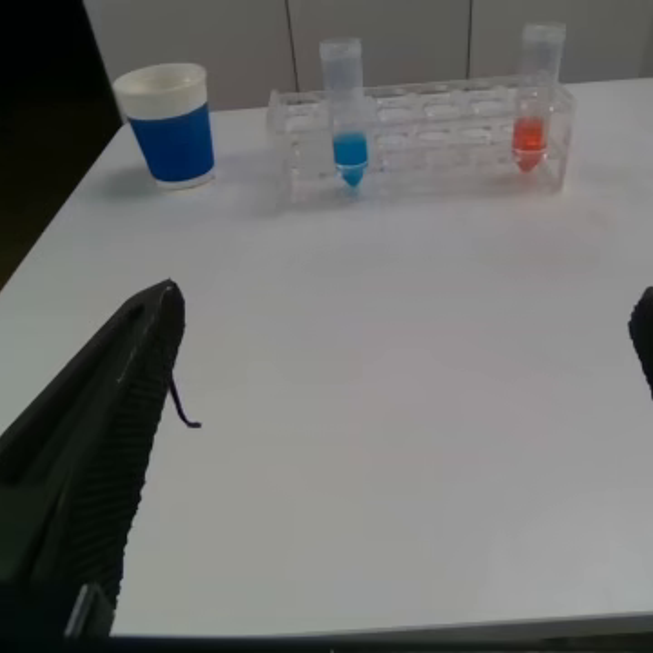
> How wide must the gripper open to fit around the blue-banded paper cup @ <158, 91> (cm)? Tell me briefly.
I'd estimate 6.3 centimeters.
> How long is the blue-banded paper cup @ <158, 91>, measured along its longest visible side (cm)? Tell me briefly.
Somewhere around 10.5 centimeters.
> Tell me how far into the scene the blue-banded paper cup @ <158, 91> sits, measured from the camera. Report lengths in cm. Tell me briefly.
Somewhere near 46.6 centimeters.
